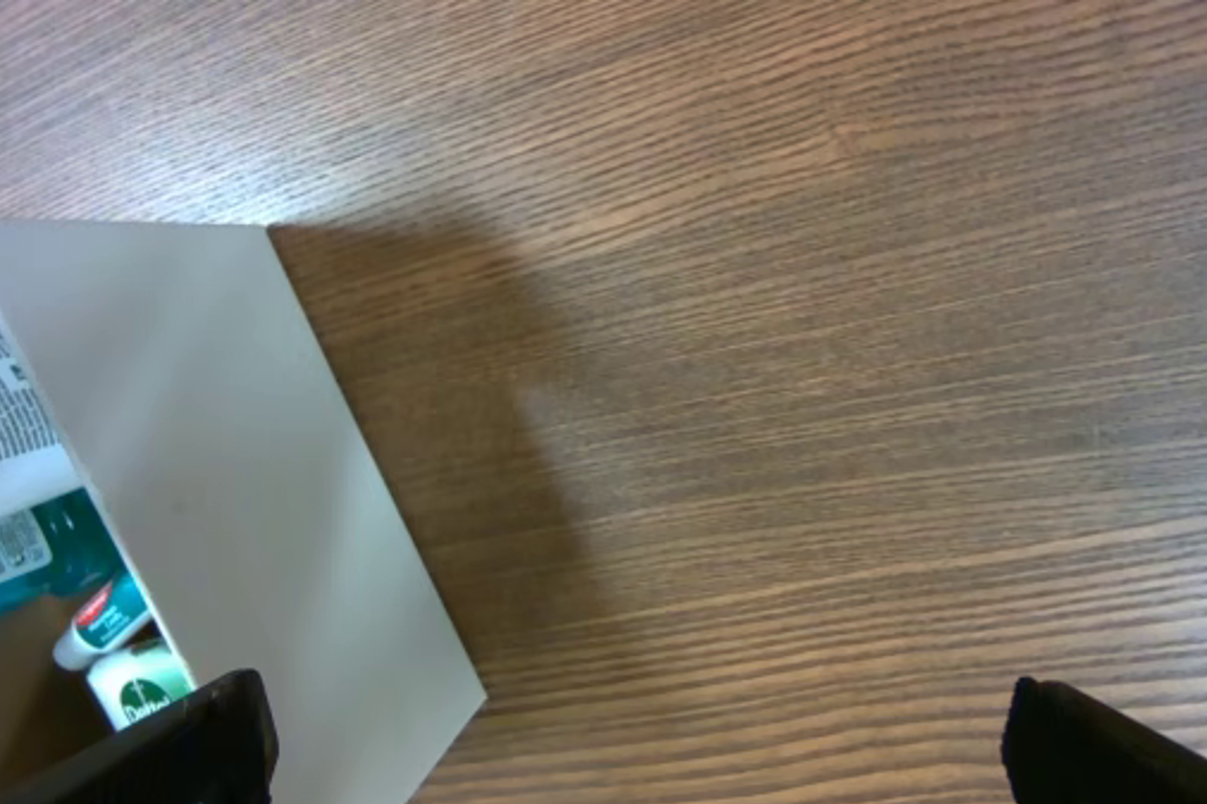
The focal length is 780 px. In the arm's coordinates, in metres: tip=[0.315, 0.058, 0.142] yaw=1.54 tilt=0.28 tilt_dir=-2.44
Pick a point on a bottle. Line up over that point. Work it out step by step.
Bottle: at (41, 549)
Where the gripper would land: (755, 434)
Gap right in the image ≈ -0.233 m
Gap up in the image ≈ -0.042 m
Image right, in the arm's axes = (cos(yaw), sin(yaw)) = (cos(1.54), sin(1.54)) = (0.031, 1.000)
Image up, in the arm's axes = (-sin(yaw), cos(yaw)) = (-1.000, 0.031)
Move = gap right · image right + gap up · image up = -0.233 · (0.031, 1.000) + (-0.042) · (-1.000, 0.031) = (0.035, -0.234) m
Goal = tip + move = (0.315, 0.058) + (0.035, -0.234) = (0.350, -0.176) m
Distance to move = √(0.035² + (-0.234)²) = 0.237 m
Lined up before moving (within 0.02 m)? 0.237 ≥ 0.02, so no
